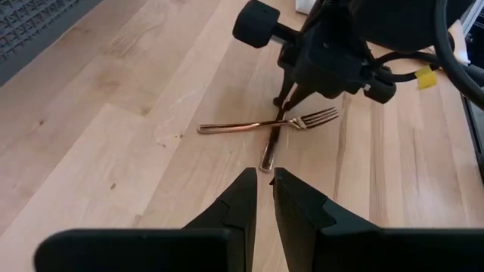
Do you know how far the fingertips are from the fork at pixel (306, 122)?
Answer: 24.0 centimetres
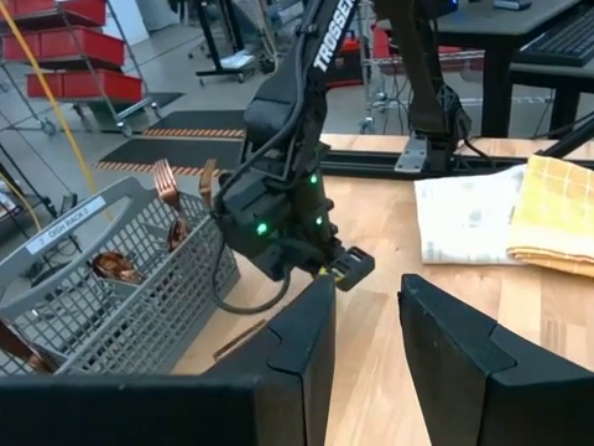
Do you know how far the fingertips are from the basket at pixel (115, 327)?
Answer: 41.3 centimetres
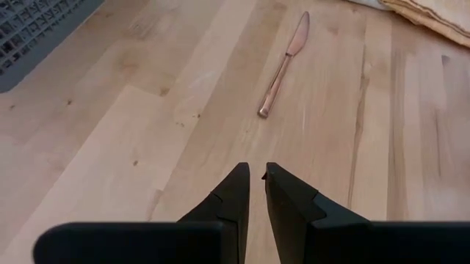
Do you know how far the fingertips are from the rose-gold knife?
Answer: 31.8 centimetres
